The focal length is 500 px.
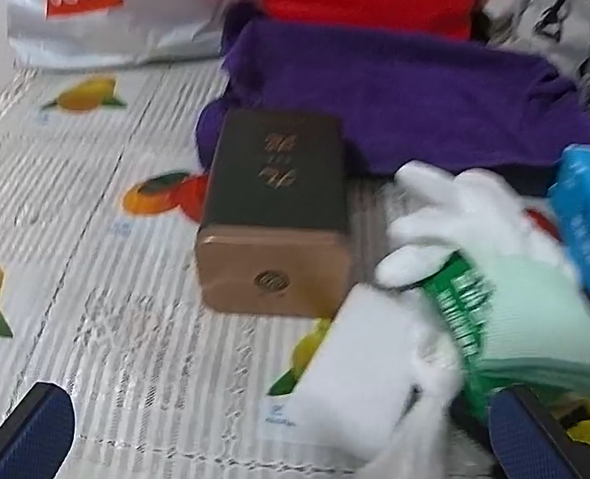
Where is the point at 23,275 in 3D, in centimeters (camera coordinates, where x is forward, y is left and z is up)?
(29.4, 17.8, -2.4)

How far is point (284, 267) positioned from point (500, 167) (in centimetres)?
19.4

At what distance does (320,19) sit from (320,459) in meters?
0.431

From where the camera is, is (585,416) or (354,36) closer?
(585,416)

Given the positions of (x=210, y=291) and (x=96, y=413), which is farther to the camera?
(x=210, y=291)

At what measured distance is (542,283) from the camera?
0.719 ft

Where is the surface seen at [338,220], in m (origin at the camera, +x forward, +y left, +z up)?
(0.254, -0.022, 0.009)

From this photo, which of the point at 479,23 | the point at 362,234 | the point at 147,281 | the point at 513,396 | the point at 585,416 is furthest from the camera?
the point at 479,23

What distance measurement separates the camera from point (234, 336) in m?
0.277

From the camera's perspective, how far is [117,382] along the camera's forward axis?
0.248 m

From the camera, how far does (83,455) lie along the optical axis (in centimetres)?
21.9

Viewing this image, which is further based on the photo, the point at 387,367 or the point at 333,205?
the point at 333,205

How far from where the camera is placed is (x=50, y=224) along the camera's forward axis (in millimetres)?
325

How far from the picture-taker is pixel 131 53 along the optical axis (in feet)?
1.483

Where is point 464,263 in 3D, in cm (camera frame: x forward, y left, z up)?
(26.2, -9.3, -1.3)

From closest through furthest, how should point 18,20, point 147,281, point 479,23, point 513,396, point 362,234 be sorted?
point 513,396 → point 147,281 → point 362,234 → point 18,20 → point 479,23

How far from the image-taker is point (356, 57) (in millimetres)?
488

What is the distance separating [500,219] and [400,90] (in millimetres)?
259

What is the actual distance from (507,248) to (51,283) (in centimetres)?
26.7

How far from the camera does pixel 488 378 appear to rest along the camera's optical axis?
0.217 m

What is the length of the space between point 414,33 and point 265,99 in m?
0.185

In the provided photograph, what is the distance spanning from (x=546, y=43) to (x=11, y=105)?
565 mm

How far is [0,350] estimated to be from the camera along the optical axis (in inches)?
10.01
